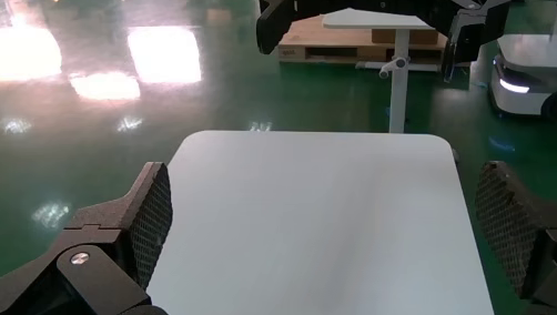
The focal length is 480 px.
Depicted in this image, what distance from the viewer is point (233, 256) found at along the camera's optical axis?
2.701 ft

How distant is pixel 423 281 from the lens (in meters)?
0.788

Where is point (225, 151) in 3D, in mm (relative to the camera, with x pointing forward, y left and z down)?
(1074, 117, -14)

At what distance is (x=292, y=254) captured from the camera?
830mm

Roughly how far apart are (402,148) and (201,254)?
1.745ft

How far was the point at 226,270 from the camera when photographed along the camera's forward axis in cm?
79.9

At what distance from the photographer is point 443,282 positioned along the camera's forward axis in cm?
78.6

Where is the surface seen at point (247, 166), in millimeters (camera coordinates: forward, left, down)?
(1030, 65, 20)

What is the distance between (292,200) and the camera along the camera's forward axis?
944 millimetres

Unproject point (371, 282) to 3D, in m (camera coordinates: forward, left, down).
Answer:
(0.783, -0.150, 0.202)

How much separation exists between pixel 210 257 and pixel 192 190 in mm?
186

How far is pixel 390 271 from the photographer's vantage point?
804 millimetres

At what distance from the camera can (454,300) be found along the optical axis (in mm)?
758

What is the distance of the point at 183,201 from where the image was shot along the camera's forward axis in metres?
0.933
